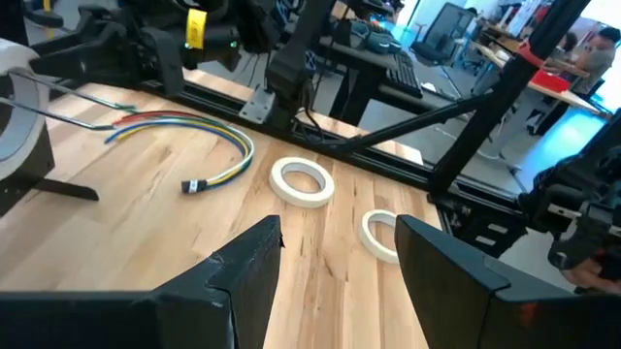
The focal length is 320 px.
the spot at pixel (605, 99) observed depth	3467mm
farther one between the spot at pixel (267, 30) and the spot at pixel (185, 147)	the spot at pixel (185, 147)
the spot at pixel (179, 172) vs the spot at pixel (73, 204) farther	the spot at pixel (179, 172)
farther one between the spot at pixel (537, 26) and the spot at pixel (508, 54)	the spot at pixel (508, 54)
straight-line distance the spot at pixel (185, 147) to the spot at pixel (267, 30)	257mm
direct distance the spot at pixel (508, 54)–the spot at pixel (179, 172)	4031mm
